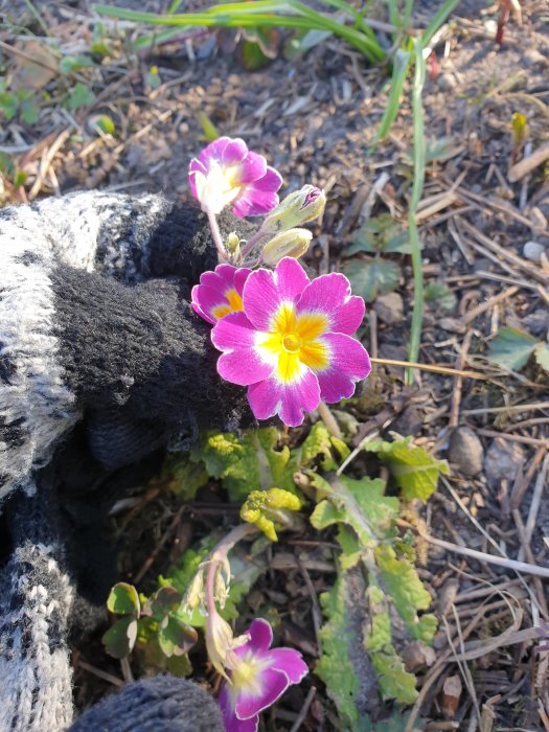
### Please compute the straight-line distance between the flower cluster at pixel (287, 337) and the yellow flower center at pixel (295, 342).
0.2 centimeters

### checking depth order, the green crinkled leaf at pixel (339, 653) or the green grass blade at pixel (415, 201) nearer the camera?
The green crinkled leaf

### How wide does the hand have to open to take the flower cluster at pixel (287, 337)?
3.8 centimeters

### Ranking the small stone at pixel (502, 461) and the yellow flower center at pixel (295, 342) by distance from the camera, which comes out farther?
The small stone

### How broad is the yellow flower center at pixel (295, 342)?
1.6 centimeters

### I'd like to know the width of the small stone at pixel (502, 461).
0.9 centimeters

